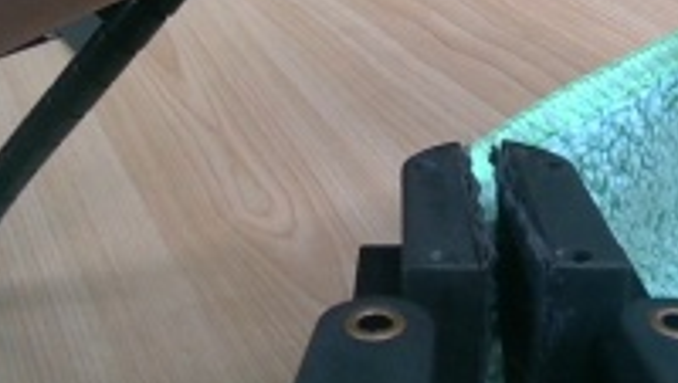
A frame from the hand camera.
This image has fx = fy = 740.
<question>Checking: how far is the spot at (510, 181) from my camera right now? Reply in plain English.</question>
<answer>Close to 0.10 m.</answer>
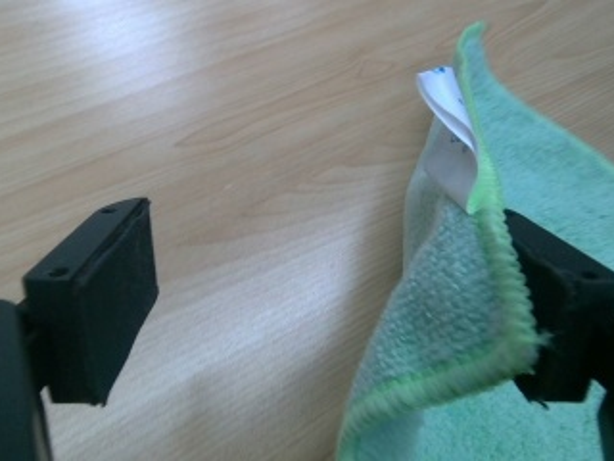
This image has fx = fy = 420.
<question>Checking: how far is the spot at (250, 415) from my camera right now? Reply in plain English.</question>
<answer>Close to 0.16 m.</answer>
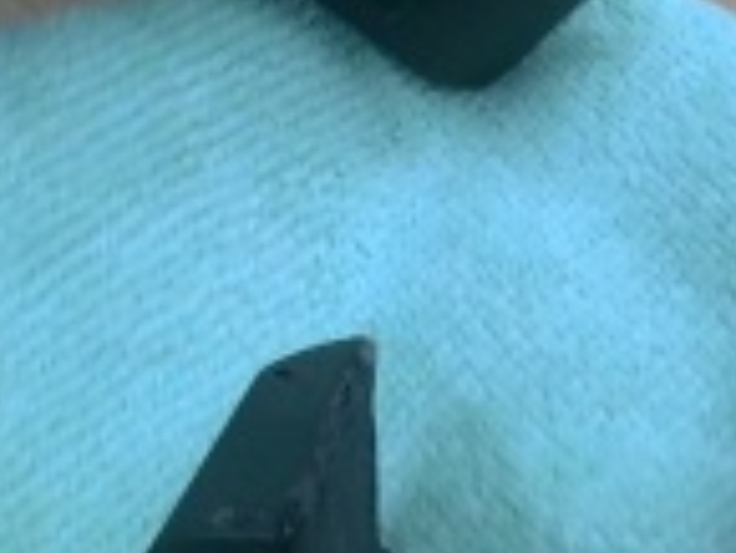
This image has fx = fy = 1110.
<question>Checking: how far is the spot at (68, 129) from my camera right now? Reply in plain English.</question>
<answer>Close to 0.12 m.</answer>
